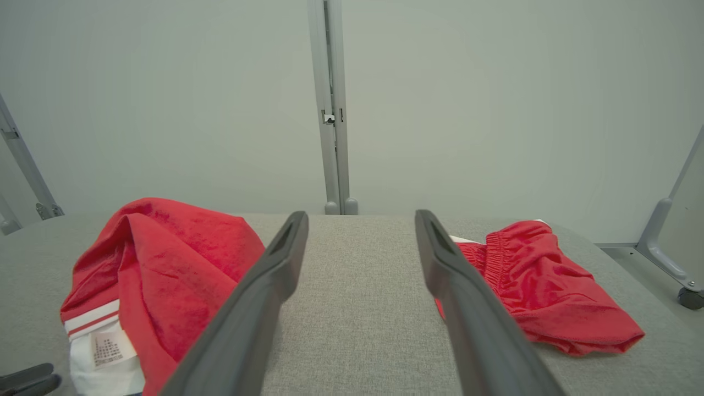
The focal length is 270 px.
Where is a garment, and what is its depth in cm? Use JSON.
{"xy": [565, 312], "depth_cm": 21.6}
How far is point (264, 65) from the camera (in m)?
0.639
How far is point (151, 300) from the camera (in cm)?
20.4
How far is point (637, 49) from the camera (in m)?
0.574
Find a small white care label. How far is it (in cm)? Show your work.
Position in the image: (111, 345)
Edges: (106, 332), (116, 363)
Size in pixels = sqrt((116 - 106)^2 + (363 - 332)^2) = 33 px
True size ≈ 2.6 cm
Depth = focal length * true size / size in pixels = 270 * 2.6 / 33 = 21.3 cm
